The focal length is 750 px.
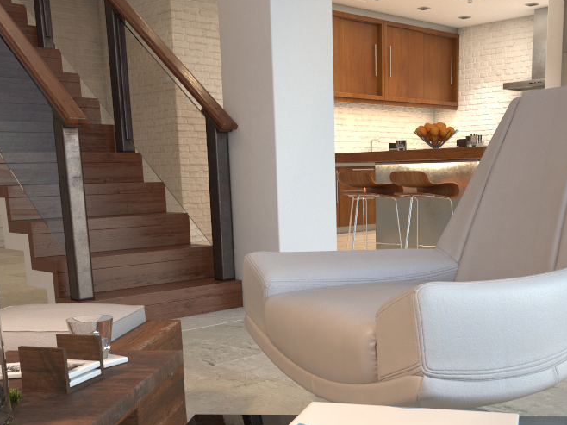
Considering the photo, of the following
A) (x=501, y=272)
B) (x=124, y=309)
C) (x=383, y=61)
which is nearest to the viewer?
(x=124, y=309)

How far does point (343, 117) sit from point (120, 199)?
6.20m

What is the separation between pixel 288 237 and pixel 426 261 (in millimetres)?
1864

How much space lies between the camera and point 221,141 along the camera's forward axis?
441cm

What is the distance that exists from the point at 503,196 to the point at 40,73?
2555 millimetres

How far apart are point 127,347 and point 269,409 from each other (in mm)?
749

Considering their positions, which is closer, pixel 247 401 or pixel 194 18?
pixel 247 401

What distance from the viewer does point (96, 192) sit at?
467 cm

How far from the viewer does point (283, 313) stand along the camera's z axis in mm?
2054

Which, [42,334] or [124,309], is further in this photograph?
[124,309]

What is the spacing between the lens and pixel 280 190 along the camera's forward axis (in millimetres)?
4166

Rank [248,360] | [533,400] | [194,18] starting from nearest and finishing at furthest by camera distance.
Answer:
[533,400]
[248,360]
[194,18]

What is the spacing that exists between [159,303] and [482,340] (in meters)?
2.77

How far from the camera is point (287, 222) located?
4202 mm

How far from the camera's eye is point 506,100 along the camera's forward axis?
1091 centimetres

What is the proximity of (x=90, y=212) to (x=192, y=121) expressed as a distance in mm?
815

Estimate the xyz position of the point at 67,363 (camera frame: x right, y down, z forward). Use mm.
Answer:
(-408, 285, 1427)

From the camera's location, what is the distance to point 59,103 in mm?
3793

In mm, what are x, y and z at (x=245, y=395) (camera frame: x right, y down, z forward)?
(-138, 641, 2603)

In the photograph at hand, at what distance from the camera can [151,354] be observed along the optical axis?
63.3 inches

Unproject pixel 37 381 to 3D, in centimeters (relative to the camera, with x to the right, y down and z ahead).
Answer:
(-44, 30, 135)

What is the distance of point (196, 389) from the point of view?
106 inches

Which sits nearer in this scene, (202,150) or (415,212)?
(202,150)
